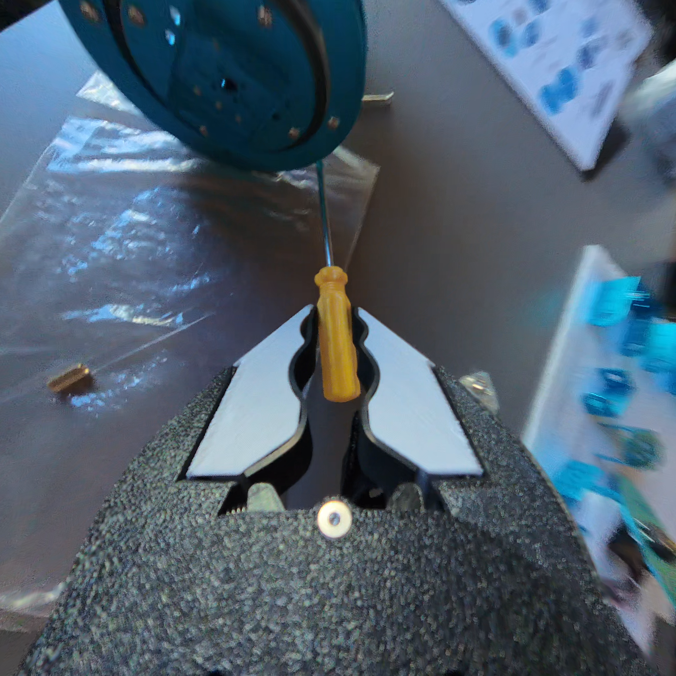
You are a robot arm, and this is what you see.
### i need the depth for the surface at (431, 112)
25.2 centimeters

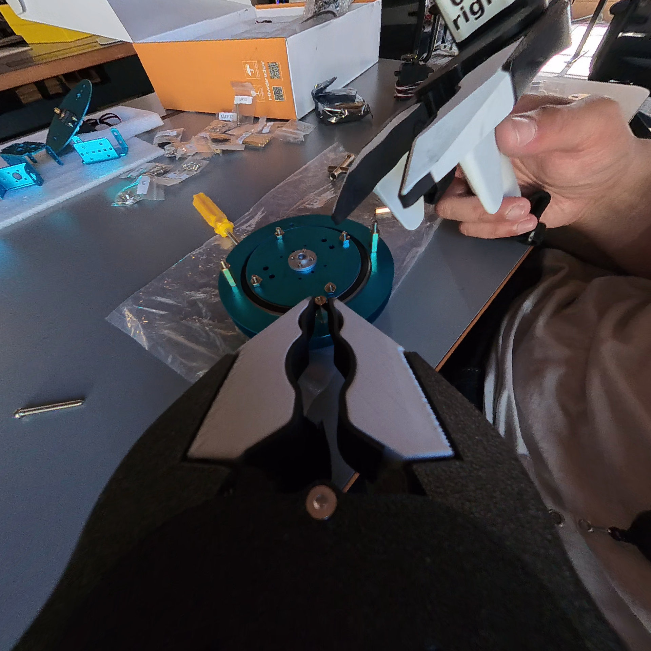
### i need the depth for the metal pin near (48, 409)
16.8 centimeters

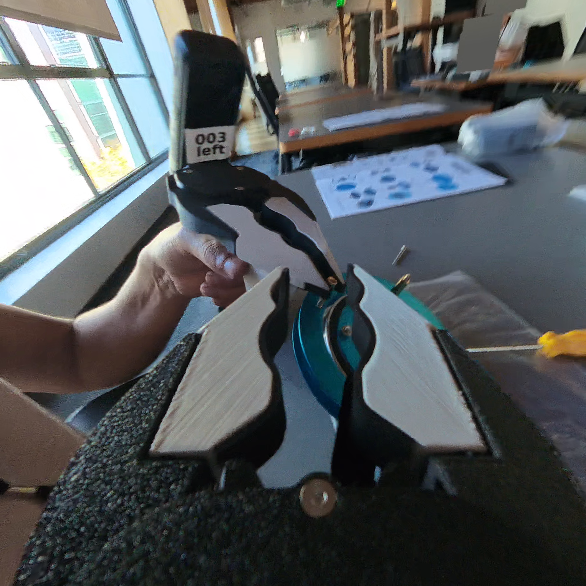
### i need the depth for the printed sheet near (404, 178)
57.2 centimeters

